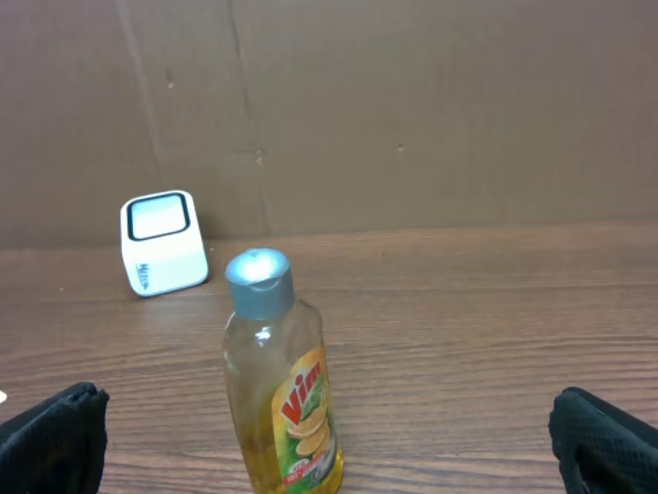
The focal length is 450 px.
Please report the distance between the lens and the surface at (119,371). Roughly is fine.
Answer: 16in
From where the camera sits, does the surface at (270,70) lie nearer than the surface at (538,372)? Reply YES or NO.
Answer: NO
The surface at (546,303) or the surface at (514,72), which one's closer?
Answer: the surface at (546,303)
